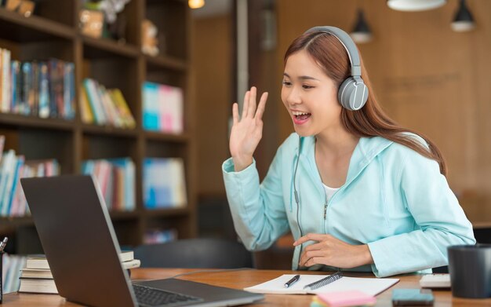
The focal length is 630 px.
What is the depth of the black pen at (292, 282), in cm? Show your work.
Edges: (285, 287), (300, 275)
Physical size across the view ≈ 4.3 cm
Size in pixels = sqrt((300 - 285)^2 + (287 - 275)^2) = 19 px
Depth = focal length * physical size / size in pixels = 630 * 4.3 / 19 = 142.6 cm
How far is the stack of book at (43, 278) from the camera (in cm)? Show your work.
Edges: (20, 272), (140, 265)
Physical size across the view ≈ 28.4 cm
Size in pixels = sqrt((140 - 20)^2 + (272 - 265)^2) = 120 px
Depth = focal length * physical size / size in pixels = 630 * 28.4 / 120 = 149.1 cm
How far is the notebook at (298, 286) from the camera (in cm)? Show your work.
Edges: (259, 283), (393, 285)
Physical size across the view ≈ 29.3 cm
Size in pixels = sqrt((393 - 259)^2 + (285 - 283)^2) = 134 px
Depth = focal length * physical size / size in pixels = 630 * 29.3 / 134 = 137.8 cm
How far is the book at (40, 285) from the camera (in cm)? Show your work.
Edges: (19, 285), (56, 287)
Physical size across the view ≈ 8.7 cm
Size in pixels = sqrt((56 - 19)^2 + (287 - 285)^2) = 37 px
Depth = focal length * physical size / size in pixels = 630 * 8.7 / 37 = 148.1 cm
